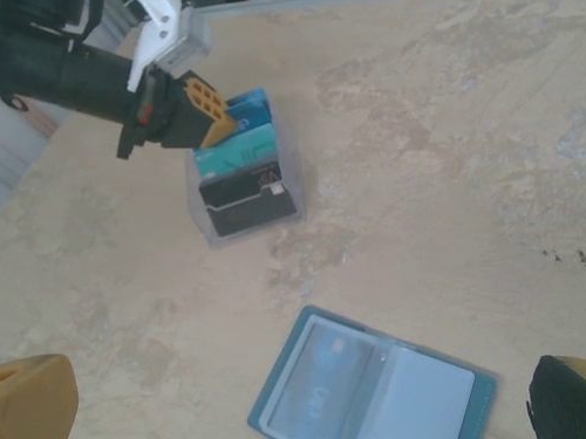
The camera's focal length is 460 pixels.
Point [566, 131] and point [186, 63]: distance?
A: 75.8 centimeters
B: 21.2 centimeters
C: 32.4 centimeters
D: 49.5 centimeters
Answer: C: 32.4 centimeters
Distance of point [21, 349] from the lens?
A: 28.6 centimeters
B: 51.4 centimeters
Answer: B: 51.4 centimeters
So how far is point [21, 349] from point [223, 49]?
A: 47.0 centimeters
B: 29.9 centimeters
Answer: A: 47.0 centimeters
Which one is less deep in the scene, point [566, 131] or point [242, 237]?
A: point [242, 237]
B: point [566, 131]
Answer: B: point [566, 131]
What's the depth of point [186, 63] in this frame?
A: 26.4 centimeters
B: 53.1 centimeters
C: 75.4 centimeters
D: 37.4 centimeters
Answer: D: 37.4 centimeters
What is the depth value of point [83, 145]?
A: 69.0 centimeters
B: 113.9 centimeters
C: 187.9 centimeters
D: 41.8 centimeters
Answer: A: 69.0 centimeters
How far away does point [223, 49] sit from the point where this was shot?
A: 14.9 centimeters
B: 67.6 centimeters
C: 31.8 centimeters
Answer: B: 67.6 centimeters
